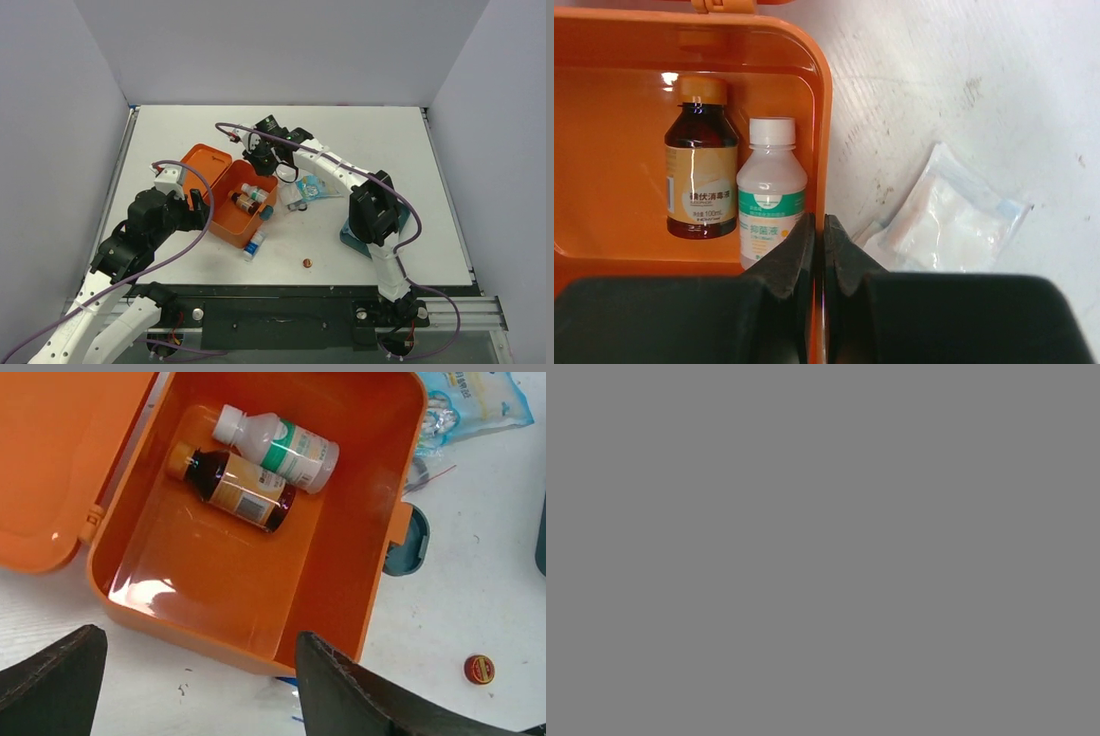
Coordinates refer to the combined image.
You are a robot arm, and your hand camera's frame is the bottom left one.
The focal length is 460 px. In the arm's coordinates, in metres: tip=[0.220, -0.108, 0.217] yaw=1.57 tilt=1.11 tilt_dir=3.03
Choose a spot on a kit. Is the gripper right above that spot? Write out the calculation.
Kit: pixel (234, 591)
Going straight down, the gripper lands at: (145, 664)
Gap right in the picture ≈ 0.069 m
Gap up in the picture ≈ 0.059 m
Picture right, in the arm's axes = (cos(yaw), sin(yaw)) = (cos(1.57), sin(1.57)) = (0.001, 1.000)
Picture up, in the arm's axes = (-sin(yaw), cos(yaw)) = (-1.000, 0.001)
Move = gap right × picture right + gap up × picture up = 0.069 × (0.001, 1.000) + 0.059 × (-1.000, 0.001) = (-0.059, 0.069) m
New position = tip + move = (0.220, -0.108) + (-0.059, 0.069) = (0.161, -0.039) m
Length of the move = √((-0.059)² + 0.069²) = 0.091 m
Lined up (within 0.02 m)? 0.091 ≥ 0.02, so no
